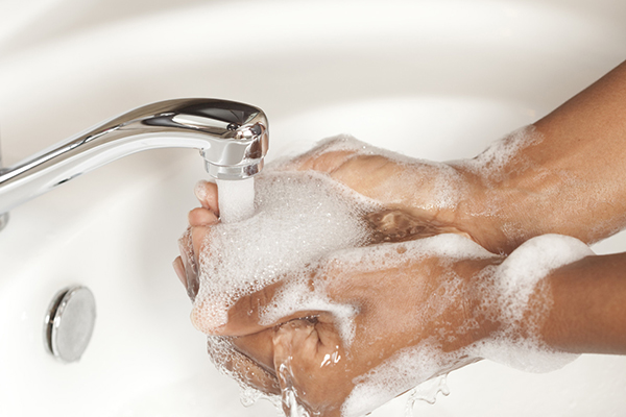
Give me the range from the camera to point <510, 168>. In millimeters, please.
553 mm from the camera.

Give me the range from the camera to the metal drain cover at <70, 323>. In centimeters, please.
Somewhere near 52.4 cm.

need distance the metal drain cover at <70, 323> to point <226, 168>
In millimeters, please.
Looks like 174 mm.

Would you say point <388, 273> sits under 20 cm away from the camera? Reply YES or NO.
NO

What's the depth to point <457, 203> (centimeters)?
Maybe 54.9 cm.

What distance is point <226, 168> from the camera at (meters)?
It's roughly 0.401 m from the lens.

